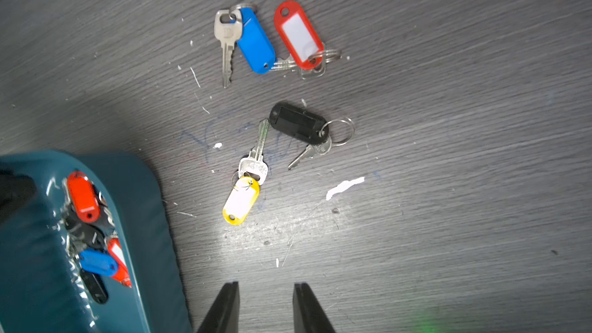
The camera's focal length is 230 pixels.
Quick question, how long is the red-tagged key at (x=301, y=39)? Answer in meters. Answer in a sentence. The true length of the red-tagged key at (x=301, y=39), not its pixel size, is 0.049 meters.
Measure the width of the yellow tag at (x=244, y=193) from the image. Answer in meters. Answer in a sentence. The breadth of the yellow tag at (x=244, y=193) is about 0.022 meters.
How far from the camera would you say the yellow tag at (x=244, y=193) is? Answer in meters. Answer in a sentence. Relative to the camera, the yellow tag at (x=244, y=193) sits at a depth of 0.201 meters.
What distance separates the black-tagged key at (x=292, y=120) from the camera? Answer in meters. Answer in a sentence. From the viewpoint of this photo, the black-tagged key at (x=292, y=120) is 0.180 meters away.
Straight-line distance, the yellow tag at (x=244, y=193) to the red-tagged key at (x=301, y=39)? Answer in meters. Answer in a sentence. Taking depth into account, the yellow tag at (x=244, y=193) and the red-tagged key at (x=301, y=39) are 0.123 meters apart.
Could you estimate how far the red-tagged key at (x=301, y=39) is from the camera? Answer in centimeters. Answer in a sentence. Relative to the camera, the red-tagged key at (x=301, y=39) sits at a depth of 16.6 centimeters.
